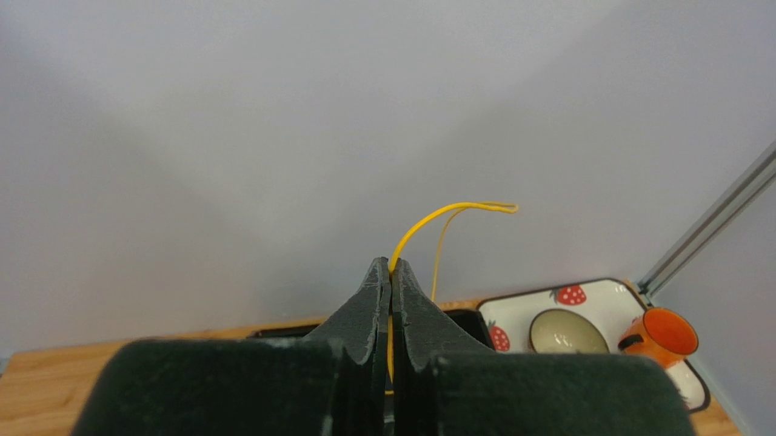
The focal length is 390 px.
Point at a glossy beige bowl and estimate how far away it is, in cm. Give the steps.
Position in the image: (561, 333)
Endpoints: (529, 331), (598, 331)
Span in the image = 598 - 529 = 69 px
Actual span ≈ 11.8 cm
Depth = focal length · actual span / span in the image = 390 · 11.8 / 69 = 66.7 cm
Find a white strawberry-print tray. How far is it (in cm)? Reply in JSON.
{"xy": [602, 298], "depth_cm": 77.6}
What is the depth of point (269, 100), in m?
0.384
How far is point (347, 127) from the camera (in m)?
0.424
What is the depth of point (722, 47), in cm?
45.1
